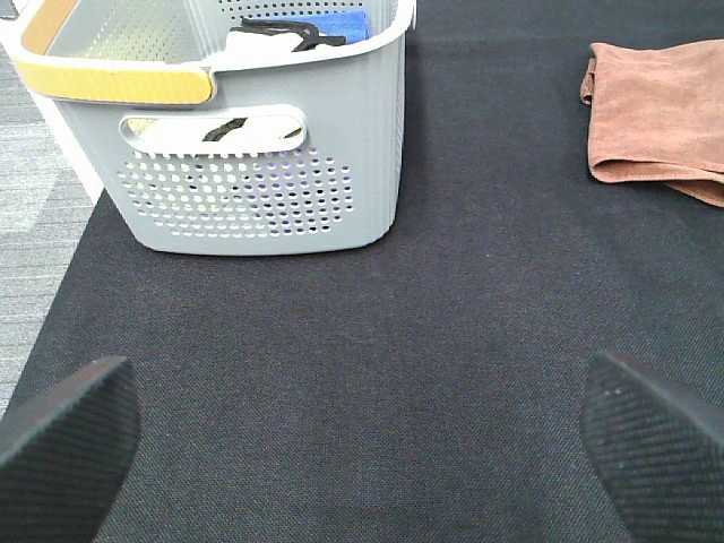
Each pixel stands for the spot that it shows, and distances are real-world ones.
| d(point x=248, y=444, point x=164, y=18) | 39.3 cm. |
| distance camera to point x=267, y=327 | 40.7 cm. |
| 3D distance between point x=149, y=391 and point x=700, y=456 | 36.2 cm. |
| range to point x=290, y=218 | 41.1 cm. |
